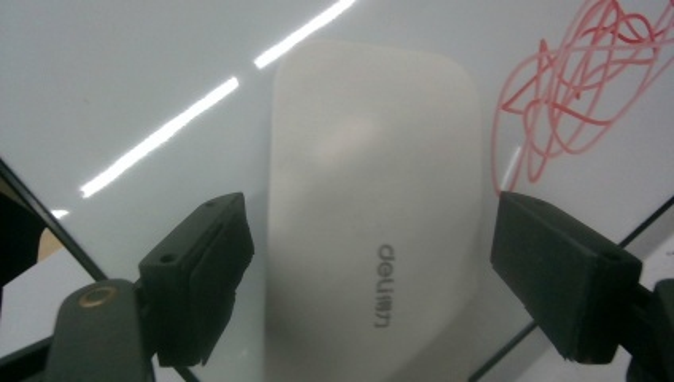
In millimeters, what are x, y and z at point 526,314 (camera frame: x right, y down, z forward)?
(76, 49, 137)

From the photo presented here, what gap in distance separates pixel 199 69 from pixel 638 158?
0.18m

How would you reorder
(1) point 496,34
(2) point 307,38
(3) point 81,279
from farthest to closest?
(3) point 81,279 → (1) point 496,34 → (2) point 307,38

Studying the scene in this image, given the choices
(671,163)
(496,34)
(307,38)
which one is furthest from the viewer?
(671,163)

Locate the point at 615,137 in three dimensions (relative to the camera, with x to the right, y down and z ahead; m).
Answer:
(0.116, -0.022, 0.142)

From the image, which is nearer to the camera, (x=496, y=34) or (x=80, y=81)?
(x=80, y=81)

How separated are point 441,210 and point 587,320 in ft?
0.20

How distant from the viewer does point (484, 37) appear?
0.13m

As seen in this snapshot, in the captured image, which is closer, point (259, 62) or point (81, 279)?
point (259, 62)

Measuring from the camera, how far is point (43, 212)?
103 mm

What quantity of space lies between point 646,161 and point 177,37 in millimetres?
189

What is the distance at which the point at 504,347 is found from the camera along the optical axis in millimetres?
136

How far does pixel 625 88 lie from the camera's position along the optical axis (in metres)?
0.14

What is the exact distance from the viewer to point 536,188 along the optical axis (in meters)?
0.14

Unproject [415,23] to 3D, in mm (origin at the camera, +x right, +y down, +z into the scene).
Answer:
(26, -55, 112)

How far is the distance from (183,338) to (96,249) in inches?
2.43

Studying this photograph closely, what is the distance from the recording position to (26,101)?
10.1 cm

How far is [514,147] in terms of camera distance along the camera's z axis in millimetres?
132

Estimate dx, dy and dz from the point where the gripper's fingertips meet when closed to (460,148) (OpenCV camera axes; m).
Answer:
(0.033, -0.022, 0.005)

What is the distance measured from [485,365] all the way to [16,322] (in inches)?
14.10

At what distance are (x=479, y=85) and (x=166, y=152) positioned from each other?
112mm

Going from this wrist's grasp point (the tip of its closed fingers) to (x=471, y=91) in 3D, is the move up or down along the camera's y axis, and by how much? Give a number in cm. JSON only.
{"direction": "up", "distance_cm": 4.4}

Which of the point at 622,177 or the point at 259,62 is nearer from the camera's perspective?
the point at 259,62

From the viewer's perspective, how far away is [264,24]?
0.11 meters

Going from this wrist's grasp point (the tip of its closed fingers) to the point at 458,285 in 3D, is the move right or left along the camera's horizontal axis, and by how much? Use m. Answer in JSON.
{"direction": "right", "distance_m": 0.030}

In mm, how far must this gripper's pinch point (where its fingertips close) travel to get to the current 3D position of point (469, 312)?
50

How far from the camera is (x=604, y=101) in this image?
140 mm
